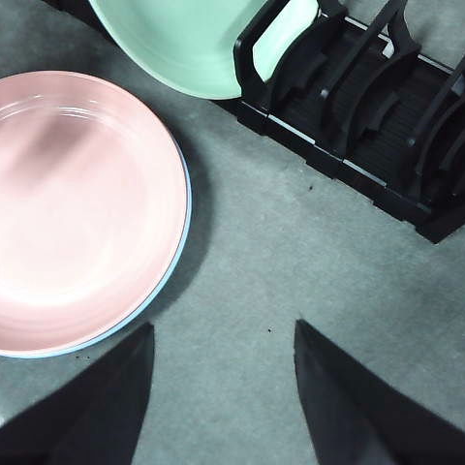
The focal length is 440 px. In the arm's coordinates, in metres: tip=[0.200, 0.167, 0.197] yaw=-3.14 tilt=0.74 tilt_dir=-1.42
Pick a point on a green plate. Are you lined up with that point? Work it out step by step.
Green plate: at (185, 39)
Where the gripper would land, going straight down: (255, 371)
Gap right in the picture: about -0.043 m
Gap up in the picture: about 0.215 m
Picture right, in the arm's axes = (cos(yaw), sin(yaw)) = (cos(-3.14), sin(-3.14)) = (-1.000, -0.002)
Picture up, in the arm's axes = (-sin(yaw), cos(yaw)) = (0.002, -1.000)
Move = gap right * picture right + gap up * picture up = -0.043 * (-1.000, -0.002) + 0.215 * (0.002, -1.000) = (0.043, -0.215) m
Goal = tip + move = (0.200, 0.167) + (0.043, -0.215) = (0.243, -0.048) m
Distance to move = sqrt(0.043^2 + (-0.215)^2) = 0.219 m
Lined up (within 0.02 m)? 0.219 >= 0.02, so no
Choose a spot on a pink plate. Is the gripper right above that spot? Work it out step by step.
Pink plate: at (40, 213)
Where the gripper would land, going straight down: (255, 371)
Gap right in the picture: about -0.157 m
Gap up in the picture: about 0.108 m
Picture right, in the arm's axes = (cos(yaw), sin(yaw)) = (cos(-3.14), sin(-3.14)) = (-1.000, -0.002)
Picture up, in the arm's axes = (-sin(yaw), cos(yaw)) = (0.002, -1.000)
Move = gap right * picture right + gap up * picture up = -0.157 * (-1.000, -0.002) + 0.108 * (0.002, -1.000) = (0.157, -0.108) m
Goal = tip + move = (0.200, 0.167) + (0.157, -0.108) = (0.357, 0.059) m
Distance to move = sqrt(0.157^2 + (-0.108)^2) = 0.191 m
Lined up (within 0.02 m)? 0.191 >= 0.02, so no
